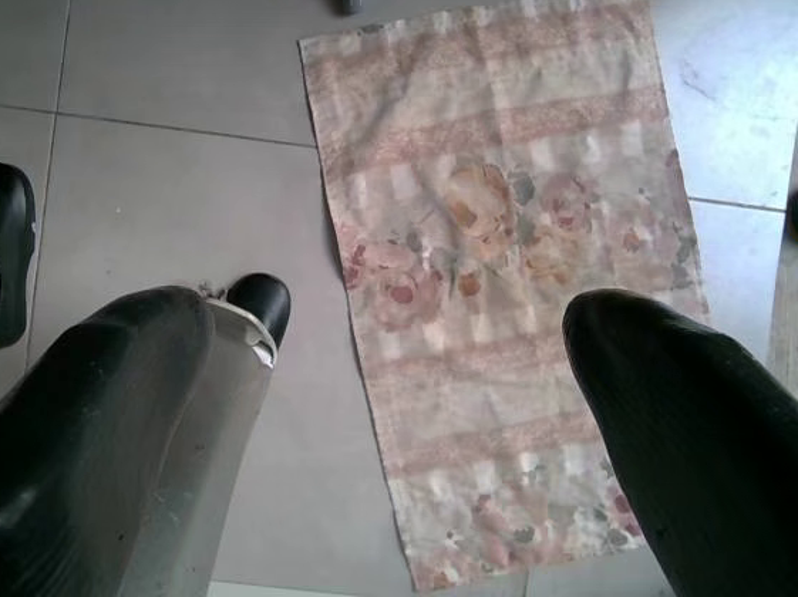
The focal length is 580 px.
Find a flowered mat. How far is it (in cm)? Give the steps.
Position in the image: (514, 256)
Edges: (468, 9), (579, 558)
Span in the image = √((579 − 468)² + (558 − 9)²) = 560 px
Physical span ≈ 63.1 cm
Distance from the camera = focal length × physical span ÷ span in the image = 580 × 63.1 ÷ 560 = 65.4 cm
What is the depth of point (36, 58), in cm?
61.8
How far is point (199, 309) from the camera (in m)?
0.10
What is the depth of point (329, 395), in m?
0.63
